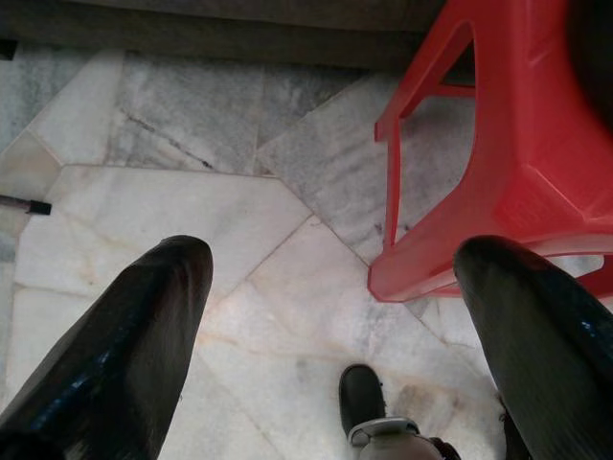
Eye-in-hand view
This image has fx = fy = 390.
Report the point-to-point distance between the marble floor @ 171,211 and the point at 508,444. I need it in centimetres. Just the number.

67.3

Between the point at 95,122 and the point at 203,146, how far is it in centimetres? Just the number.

22.0

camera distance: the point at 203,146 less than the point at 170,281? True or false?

false

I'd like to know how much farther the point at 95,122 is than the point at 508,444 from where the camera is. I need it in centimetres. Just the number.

13.6

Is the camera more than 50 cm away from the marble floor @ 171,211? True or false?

true

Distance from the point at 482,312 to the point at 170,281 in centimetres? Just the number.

7.0

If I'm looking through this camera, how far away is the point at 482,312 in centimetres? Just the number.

9.1

